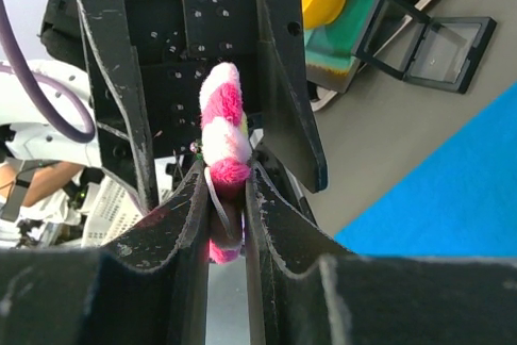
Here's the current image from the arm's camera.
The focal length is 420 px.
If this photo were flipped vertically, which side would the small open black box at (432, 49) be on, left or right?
right

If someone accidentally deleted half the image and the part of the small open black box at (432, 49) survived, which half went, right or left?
left

